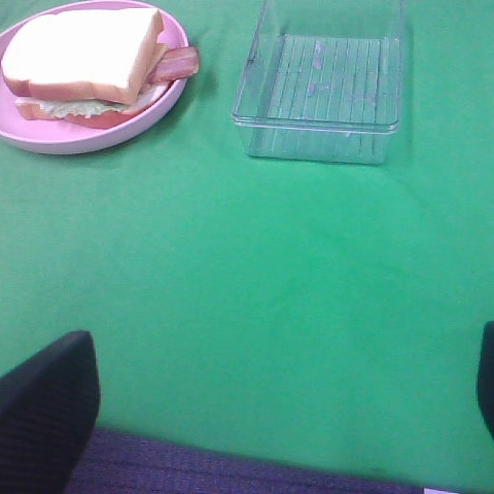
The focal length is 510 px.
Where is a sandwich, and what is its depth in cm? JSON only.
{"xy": [90, 67], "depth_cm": 43.3}
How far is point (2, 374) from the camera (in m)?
0.34
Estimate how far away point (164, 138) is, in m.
0.45
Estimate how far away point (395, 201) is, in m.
0.39
